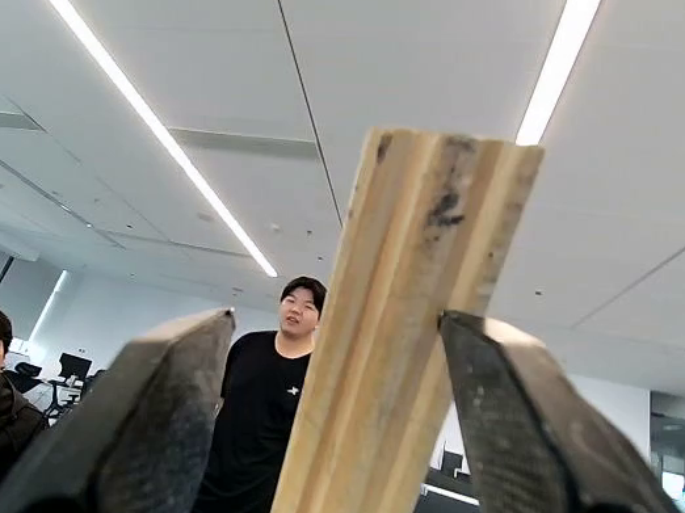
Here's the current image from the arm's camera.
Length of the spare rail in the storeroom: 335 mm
the depth at the spot at (420,344)? Answer: approximately 99 mm
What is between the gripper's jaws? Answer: A grooved wooden piece
Estimate how far the spot at (373,194) lies from the wooden bar at (420,265) in the physical scene. Answer: approximately 23 mm
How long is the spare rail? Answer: 335 mm
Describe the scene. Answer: A gripper with two dark jaws holds a light, grooved wooden piece in an office-like room. Behind it stands a person in a black T-shirt, with part of another person at the left edge. Long strip lights run across the white ceiling.
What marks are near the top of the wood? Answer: Dark, blackish smudges
